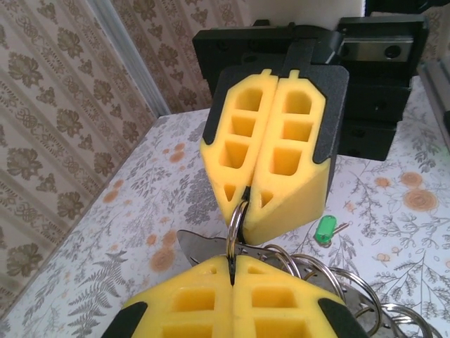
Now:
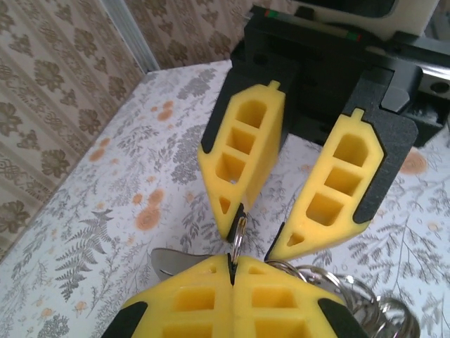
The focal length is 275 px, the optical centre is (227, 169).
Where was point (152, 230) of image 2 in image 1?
[167, 272]
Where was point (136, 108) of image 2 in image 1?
[149, 150]
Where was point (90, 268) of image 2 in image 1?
[104, 313]
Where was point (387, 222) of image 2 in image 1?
[403, 260]
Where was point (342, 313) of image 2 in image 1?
on the gripper
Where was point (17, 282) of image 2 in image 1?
[28, 329]
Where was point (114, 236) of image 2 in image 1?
[128, 278]
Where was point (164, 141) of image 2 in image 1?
[177, 182]
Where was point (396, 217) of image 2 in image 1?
[412, 255]
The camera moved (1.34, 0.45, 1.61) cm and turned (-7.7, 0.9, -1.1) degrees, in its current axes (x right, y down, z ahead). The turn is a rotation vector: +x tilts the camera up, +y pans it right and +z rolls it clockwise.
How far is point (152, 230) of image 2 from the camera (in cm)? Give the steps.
In image 1: (167, 272)
Lens distortion: small
Corrected for the turn = (167, 272) rotated by (7.7, -0.9, 1.1) degrees = (163, 231)
Parallax in x = 163 - 152 = 11 px
Pixels from centre = 163 - 227 = -64 px
Depth = (focal length × move right - pixels from centre × move ahead) / parallax = (275 × 1.34 - (-64) × 1.61) / 11 = (368.5 - (-103.04)) / 11 = 471.54 / 11 = 42.9 cm
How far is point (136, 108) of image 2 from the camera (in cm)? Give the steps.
In image 1: (149, 150)
Lens distortion: small
Corrected for the turn = (149, 150) rotated by (7.7, -0.9, 1.1) degrees = (144, 111)
Parallax in x = 144 - 136 = 8 px, too small to triangulate
Depth by eye ≈ 71.3 cm
